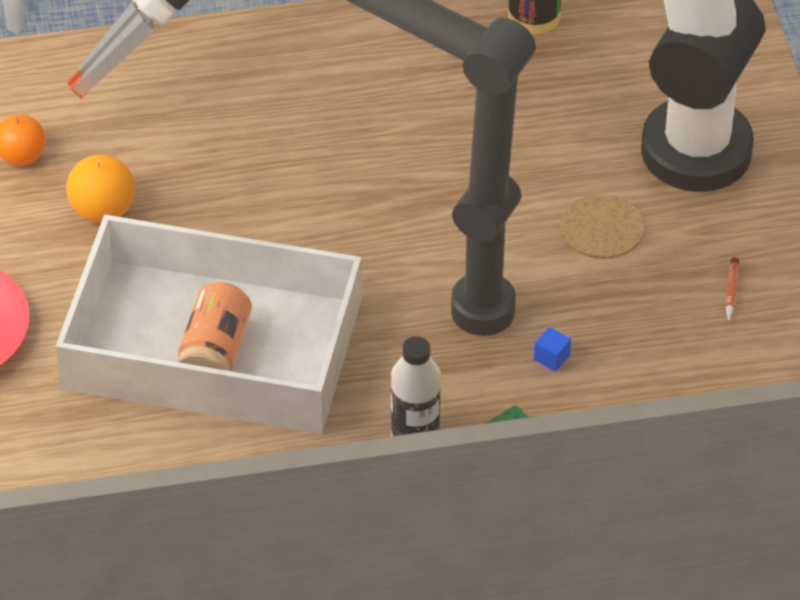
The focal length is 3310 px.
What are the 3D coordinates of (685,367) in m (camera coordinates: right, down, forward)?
(0.322, 0.076, 3.723)

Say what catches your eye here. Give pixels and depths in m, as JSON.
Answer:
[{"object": "pen", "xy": [732, 286], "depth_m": 3.788}, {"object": "jar", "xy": [215, 327], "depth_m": 3.673}]

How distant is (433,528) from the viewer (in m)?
3.15

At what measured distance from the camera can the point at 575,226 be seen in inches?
151.84

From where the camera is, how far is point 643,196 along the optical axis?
3.89 meters

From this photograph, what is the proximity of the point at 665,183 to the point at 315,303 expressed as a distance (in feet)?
1.48

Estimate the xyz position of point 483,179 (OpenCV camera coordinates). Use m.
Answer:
(0.090, -0.130, 3.573)

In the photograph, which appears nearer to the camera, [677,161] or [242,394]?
[242,394]

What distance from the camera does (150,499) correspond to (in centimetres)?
303.2

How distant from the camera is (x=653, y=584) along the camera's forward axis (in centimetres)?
328.2

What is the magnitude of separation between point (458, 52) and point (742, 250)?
53.3 centimetres

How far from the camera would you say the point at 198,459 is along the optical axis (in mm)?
3635

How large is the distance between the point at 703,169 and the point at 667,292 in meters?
0.17

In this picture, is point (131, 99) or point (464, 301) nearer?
point (464, 301)

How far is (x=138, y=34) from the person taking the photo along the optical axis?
12.556 feet

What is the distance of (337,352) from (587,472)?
24.08 inches

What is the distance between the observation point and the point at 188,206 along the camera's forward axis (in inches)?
152.77
